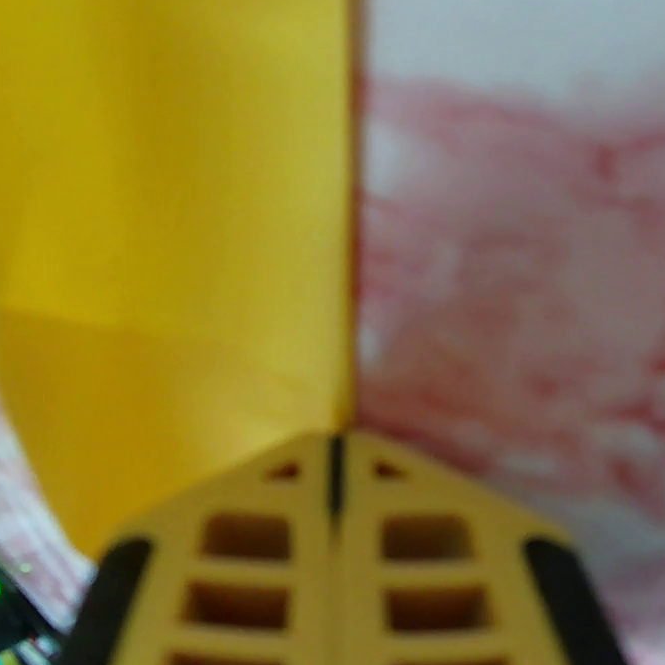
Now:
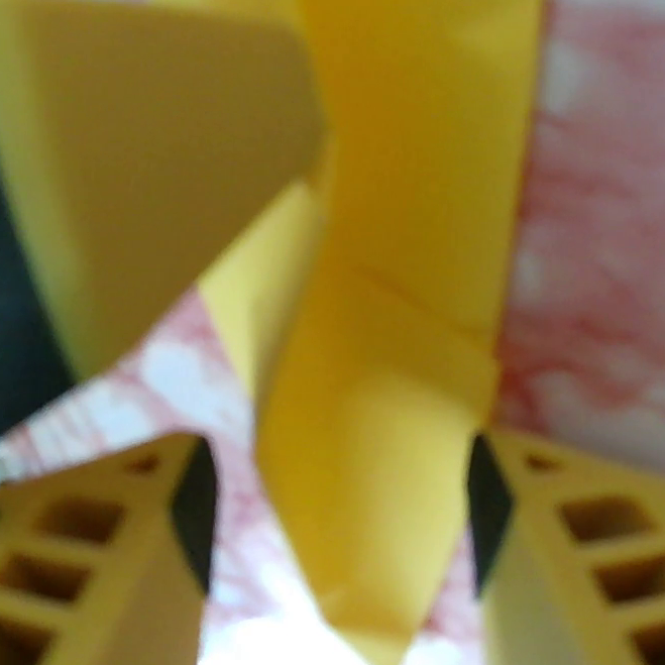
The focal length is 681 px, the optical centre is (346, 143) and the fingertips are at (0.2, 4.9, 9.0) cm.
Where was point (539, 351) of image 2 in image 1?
[389, 421]
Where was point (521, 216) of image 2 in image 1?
[354, 293]
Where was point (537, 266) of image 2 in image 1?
[376, 342]
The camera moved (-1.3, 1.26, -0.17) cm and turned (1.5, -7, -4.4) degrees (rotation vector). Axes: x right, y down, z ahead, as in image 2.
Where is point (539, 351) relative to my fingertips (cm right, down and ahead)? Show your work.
In image 1: (389, 421)
Lens distortion: small
With the camera's turn undone = (389, 421) rotated by (-1.5, 7, 4.4) degrees = (452, 452)
Shift in y = 452 − 351 = 101 px
Pixels from centre = 452 − 143 = 309 px
Depth = (focal length × move down − pixels from centre × move ahead) / shift = (681 × 1.26 − 309 × (-0.17)) / 101 = (858.06 − (-52.53)) / 101 = 910.59 / 101 = 9.0 cm
Right of the camera ≈ 2.7 cm
Down from the camera ≈ 3.0 cm
From the fingertips = (right, down, depth) − fingertips = (2.7, 3.0, 9.0) − (0.2, 4.9, 9.0) = (2.5, -1.9, 0.0) cm
Would the fingertips close on that exact spot? maybe
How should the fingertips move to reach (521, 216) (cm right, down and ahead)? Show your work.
In image 1: (354, 293)
Lens distortion: small
With the camera's turn undone = (354, 293) rotated by (-1.5, 7, 4.4) degrees = (426, 316)
Shift in y = 316 − 216 = 100 px
Pixels from centre = 316 − 143 = 173 px
Depth = (focal length × move down − pixels from centre × move ahead) / shift = (681 × 1.26 − 173 × (-0.17)) / 100 = (858.06 − (-29.41)) / 100 = 887.47 / 100 = 8.9 cm
Right of the camera = (x − centre x) × depth / focal length = (521 − 346) × 8.9 / 681 = 2.3 cm
Down from the camera = (y − centre y) × depth / focal length = (216 − 143) × 8.9 / 681 = 1.0 cm
From the fingertips = (right, down, depth) − fingertips = (2.3, 1.0, 8.9) − (0.2, 4.9, 9.0) = (2.1, -3.9, -0.1) cm
Would the fingertips close on that exact spot? no
